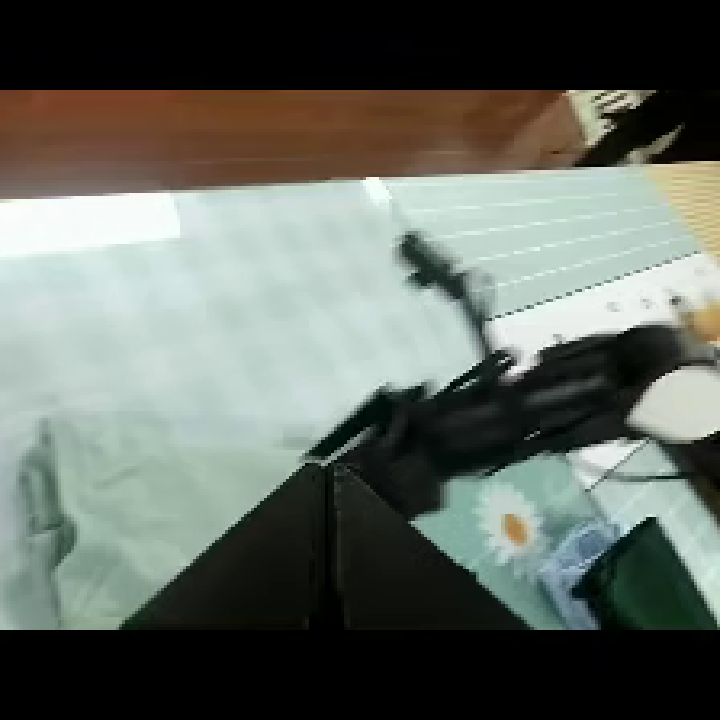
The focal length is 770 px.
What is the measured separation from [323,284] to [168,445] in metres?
0.322

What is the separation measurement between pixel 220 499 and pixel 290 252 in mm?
348

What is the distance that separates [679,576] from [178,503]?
58.5cm

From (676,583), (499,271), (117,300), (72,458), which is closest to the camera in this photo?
(72,458)

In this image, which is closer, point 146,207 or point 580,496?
point 146,207

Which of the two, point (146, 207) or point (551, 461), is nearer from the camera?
point (146, 207)

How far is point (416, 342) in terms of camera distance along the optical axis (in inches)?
37.65

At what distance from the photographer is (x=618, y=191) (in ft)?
5.586

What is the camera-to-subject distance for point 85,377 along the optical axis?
0.644 meters

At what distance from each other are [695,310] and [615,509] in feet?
2.484

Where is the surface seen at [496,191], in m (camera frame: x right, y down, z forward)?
(0.276, -0.311, 1.324)

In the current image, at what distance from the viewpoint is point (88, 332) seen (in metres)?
0.670

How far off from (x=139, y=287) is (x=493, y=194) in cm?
76.9

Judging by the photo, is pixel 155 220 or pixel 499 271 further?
pixel 499 271

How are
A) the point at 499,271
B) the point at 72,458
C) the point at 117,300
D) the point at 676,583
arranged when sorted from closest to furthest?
the point at 72,458 < the point at 117,300 < the point at 676,583 < the point at 499,271

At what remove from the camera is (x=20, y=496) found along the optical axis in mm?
556

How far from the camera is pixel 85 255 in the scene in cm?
71.2

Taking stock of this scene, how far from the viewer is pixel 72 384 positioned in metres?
0.633

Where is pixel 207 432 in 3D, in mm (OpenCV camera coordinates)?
(-114, 54, 690)

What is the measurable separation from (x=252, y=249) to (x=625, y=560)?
1.752ft

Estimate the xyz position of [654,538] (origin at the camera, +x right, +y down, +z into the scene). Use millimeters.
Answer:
(363, 189, 878)

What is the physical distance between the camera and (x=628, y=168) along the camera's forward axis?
5.999 ft

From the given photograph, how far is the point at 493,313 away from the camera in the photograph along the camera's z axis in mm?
1107
